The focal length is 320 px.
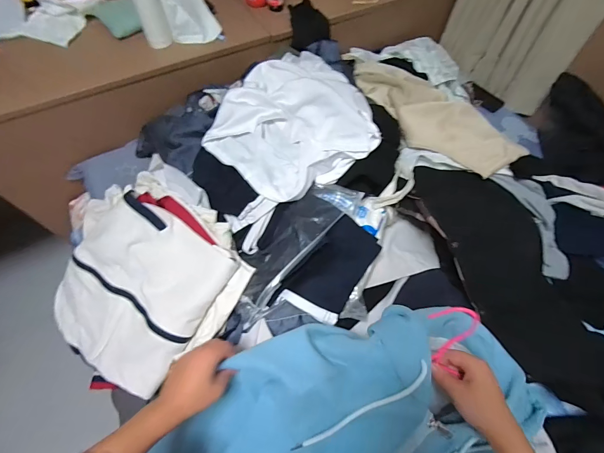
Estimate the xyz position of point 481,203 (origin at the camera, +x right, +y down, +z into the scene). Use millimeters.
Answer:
(407, -53, 704)

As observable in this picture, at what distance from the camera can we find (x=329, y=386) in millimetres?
453

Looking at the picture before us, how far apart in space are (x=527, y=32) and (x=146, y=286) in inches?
50.71

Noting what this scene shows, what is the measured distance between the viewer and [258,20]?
939 millimetres

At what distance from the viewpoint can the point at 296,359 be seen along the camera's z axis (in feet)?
1.567

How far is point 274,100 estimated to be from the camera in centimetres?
76.9

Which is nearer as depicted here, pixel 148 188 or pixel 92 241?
pixel 92 241

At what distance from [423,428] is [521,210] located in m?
0.518

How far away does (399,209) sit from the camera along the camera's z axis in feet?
2.159

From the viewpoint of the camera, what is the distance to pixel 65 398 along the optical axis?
4.569 feet

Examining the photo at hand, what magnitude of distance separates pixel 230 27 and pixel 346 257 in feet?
2.443

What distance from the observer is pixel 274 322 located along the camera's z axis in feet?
1.868

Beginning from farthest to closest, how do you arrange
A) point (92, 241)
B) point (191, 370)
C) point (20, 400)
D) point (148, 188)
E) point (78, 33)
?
point (20, 400), point (78, 33), point (148, 188), point (92, 241), point (191, 370)

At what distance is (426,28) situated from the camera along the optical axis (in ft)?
3.715

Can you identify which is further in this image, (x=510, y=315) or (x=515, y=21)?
(x=515, y=21)

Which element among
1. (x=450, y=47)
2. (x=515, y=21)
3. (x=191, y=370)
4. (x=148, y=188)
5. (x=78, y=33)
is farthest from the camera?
(x=450, y=47)

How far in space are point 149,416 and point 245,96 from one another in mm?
648

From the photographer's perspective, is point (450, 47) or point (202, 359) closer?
point (202, 359)

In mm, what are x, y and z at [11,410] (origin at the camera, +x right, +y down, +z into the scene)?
(-1119, 713, 1276)

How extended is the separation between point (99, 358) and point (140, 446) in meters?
0.346

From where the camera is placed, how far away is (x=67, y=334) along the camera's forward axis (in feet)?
2.278

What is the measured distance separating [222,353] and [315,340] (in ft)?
0.450

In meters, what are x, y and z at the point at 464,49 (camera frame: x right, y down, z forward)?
(0.596, -0.646, 1.146)
